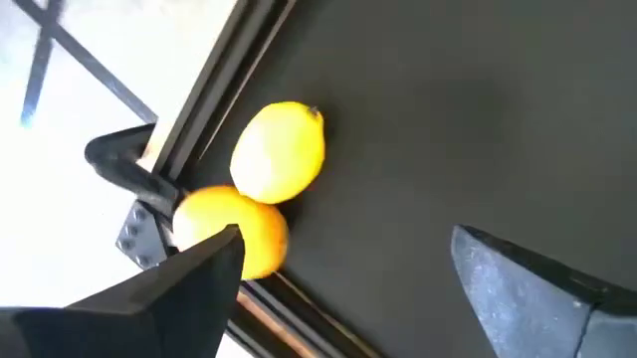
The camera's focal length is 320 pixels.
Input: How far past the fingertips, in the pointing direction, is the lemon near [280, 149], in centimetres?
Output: Around 6.3 centimetres
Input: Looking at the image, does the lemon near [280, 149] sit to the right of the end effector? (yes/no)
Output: No
